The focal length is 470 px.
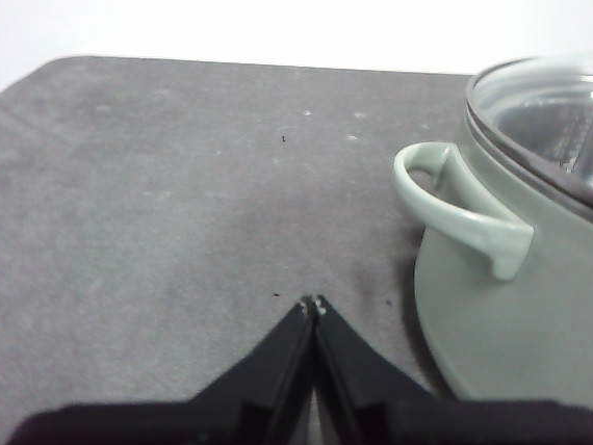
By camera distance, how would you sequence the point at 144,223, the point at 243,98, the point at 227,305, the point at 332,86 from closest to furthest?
the point at 227,305, the point at 144,223, the point at 243,98, the point at 332,86

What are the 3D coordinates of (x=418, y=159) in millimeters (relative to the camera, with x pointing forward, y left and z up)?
(221, -58, 30)

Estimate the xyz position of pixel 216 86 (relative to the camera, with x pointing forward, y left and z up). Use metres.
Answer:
(0.642, 0.108, 0.184)

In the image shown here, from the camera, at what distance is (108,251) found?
1.114 feet

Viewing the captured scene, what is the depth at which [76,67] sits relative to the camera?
2.247 feet

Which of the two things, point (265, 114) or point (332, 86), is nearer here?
point (265, 114)

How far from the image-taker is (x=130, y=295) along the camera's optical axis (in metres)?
0.304

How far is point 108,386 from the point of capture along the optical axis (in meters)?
0.249

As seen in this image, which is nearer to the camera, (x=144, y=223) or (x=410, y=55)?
(x=144, y=223)

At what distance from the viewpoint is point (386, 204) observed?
0.408 meters

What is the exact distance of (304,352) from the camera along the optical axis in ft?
0.354

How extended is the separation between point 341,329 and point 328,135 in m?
0.434

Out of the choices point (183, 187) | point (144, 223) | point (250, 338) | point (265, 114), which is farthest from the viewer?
point (265, 114)

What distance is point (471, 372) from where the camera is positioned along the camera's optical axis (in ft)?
0.716

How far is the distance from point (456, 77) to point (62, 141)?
55.9 cm

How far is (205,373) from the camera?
0.258 m

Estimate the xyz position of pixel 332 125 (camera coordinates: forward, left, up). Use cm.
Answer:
(54.9, -4.2, 11.4)

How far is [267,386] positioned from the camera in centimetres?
8.4

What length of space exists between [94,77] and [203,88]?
15.1cm

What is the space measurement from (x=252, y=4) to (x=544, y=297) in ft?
2.126

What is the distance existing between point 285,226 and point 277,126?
0.201 meters

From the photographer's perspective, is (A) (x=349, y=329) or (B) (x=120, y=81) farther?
(B) (x=120, y=81)

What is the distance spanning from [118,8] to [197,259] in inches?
20.86
